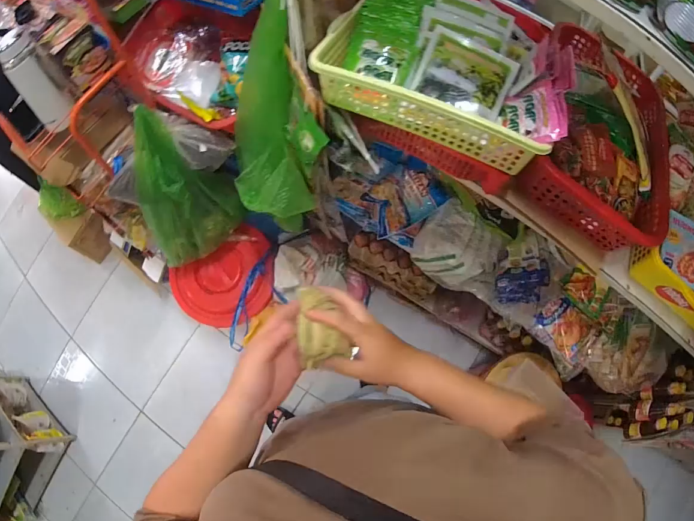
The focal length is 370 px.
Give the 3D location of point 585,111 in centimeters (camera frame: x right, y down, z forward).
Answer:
(42.2, -24.5, 50.5)

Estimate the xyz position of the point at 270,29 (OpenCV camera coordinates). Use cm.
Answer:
(-10.4, -32.4, 43.9)

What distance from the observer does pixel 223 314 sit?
1084 mm

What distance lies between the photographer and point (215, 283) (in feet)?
3.556

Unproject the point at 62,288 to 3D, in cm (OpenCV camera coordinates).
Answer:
(-136.4, 17.5, 139.5)

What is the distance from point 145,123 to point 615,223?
0.878m

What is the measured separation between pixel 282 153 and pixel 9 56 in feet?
1.824

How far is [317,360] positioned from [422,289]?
2.836ft

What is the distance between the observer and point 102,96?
0.729 meters

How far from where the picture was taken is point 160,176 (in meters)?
0.711

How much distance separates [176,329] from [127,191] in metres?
0.859

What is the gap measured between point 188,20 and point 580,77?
3.193ft

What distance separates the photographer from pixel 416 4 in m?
0.443

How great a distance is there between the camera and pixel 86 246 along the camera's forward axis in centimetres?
128.3

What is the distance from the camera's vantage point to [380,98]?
42.3cm

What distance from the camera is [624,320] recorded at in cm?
83.3

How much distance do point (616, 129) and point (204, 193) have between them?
902 millimetres

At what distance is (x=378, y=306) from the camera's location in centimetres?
152.7
